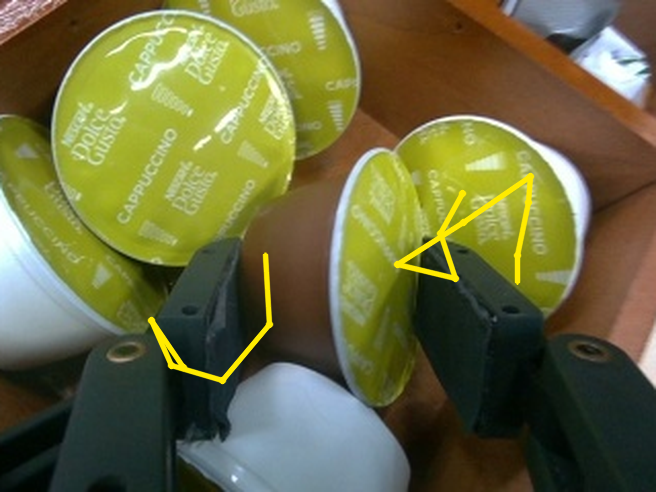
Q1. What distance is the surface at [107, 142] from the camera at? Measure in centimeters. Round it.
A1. 8

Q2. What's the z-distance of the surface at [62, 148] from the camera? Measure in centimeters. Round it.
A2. 8

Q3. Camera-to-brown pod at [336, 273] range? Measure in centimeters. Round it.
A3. 7

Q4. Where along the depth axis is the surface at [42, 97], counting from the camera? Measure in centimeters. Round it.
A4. 9

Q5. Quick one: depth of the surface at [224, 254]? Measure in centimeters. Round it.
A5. 8

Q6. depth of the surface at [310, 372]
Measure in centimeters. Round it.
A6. 7

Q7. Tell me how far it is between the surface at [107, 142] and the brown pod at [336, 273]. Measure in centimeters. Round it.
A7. 5

